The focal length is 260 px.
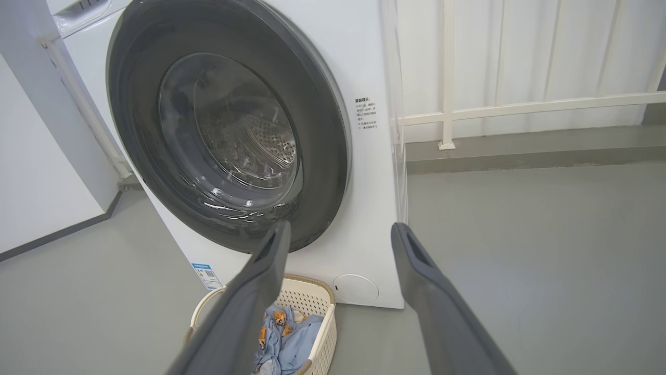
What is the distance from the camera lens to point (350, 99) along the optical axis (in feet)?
1.211

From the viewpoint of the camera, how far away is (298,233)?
48.0 centimetres

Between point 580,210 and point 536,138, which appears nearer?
point 580,210

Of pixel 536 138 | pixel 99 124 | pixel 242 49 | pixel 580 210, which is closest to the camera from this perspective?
pixel 242 49

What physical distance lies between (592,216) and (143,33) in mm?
1187

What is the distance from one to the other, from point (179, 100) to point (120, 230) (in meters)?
1.164

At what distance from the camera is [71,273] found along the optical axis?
1006 mm

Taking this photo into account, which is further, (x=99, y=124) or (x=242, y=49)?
(x=99, y=124)

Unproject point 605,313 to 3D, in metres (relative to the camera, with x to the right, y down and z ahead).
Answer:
(0.571, 0.262, 0.490)

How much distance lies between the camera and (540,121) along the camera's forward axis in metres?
1.102

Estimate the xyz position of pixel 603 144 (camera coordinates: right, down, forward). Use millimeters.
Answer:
(1085, -171, 954)

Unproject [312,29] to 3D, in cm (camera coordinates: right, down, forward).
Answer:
(-2.3, -21.0, 33.6)

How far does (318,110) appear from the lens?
351mm

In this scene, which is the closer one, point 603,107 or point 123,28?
point 123,28

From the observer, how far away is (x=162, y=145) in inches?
20.21

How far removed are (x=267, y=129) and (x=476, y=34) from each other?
96.6 cm

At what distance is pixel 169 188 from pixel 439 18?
107.3cm

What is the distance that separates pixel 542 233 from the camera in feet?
2.375

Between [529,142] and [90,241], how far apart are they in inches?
83.74

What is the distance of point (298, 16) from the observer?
1.088 ft

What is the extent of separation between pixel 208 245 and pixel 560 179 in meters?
1.236

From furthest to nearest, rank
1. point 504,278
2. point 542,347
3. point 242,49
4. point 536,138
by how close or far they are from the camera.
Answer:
1. point 536,138
2. point 504,278
3. point 542,347
4. point 242,49

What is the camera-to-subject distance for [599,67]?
88.7 centimetres
